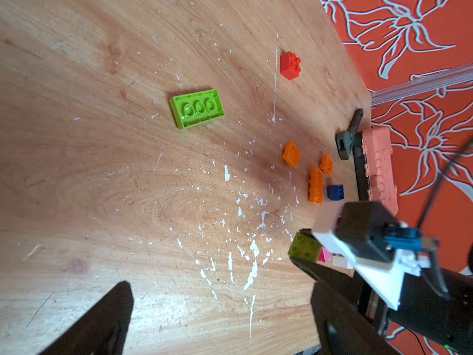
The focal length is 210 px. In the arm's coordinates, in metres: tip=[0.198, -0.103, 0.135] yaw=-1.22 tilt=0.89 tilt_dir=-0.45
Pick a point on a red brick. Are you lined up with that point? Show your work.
Red brick: pixel (290, 66)
Where the gripper would land, going straight down: (131, 245)
Error right in the image ≈ 0.245 m
Error up in the image ≈ 0.249 m
Image right, in the arm's axes = (cos(yaw), sin(yaw)) = (cos(-1.22), sin(-1.22)) = (0.344, -0.939)
Image up, in the arm's axes = (-sin(yaw), cos(yaw)) = (0.939, 0.344)
Move = error right × image right + error up × image up = 0.245 × (0.344, -0.939) + 0.249 × (0.939, 0.344) = (0.318, -0.144) m
New position = tip + move = (0.198, -0.103) + (0.318, -0.144) = (0.516, -0.247) m
Distance to move = √(0.318² + (-0.144)²) = 0.349 m
Lined up (within 0.02 m)? 0.349 ≥ 0.02, so no
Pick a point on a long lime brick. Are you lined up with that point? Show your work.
Long lime brick: pixel (196, 107)
Where the gripper would land, going straight down: (131, 245)
Error right in the image ≈ 0.060 m
Error up in the image ≈ 0.132 m
Image right, in the arm's axes = (cos(yaw), sin(yaw)) = (cos(-1.22), sin(-1.22)) = (0.344, -0.939)
Image up, in the arm's axes = (-sin(yaw), cos(yaw)) = (0.939, 0.344)
Move = error right × image right + error up × image up = 0.060 × (0.344, -0.939) + 0.132 × (0.939, 0.344) = (0.145, -0.011) m
New position = tip + move = (0.198, -0.103) + (0.145, -0.011) = (0.343, -0.114) m
Distance to move = √(0.145² + (-0.011)²) = 0.145 m
Lined up (within 0.02 m)? 0.145 ≥ 0.02, so no
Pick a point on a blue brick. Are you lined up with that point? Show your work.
Blue brick: pixel (334, 192)
Where the gripper would land, going straight down: (131, 245)
Error right in the image ≈ 0.422 m
Error up in the image ≈ 0.050 m
Image right, in the arm's axes = (cos(yaw), sin(yaw)) = (cos(-1.22), sin(-1.22)) = (0.344, -0.939)
Image up, in the arm's axes = (-sin(yaw), cos(yaw)) = (0.939, 0.344)
Move = error right × image right + error up × image up = 0.422 × (0.344, -0.939) + 0.050 × (0.939, 0.344) = (0.192, -0.379) m
New position = tip + move = (0.198, -0.103) + (0.192, -0.379) = (0.390, -0.482) m
Distance to move = √(0.192² + (-0.379)²) = 0.425 m
Lined up (within 0.02 m)? 0.425 ≥ 0.02, so no
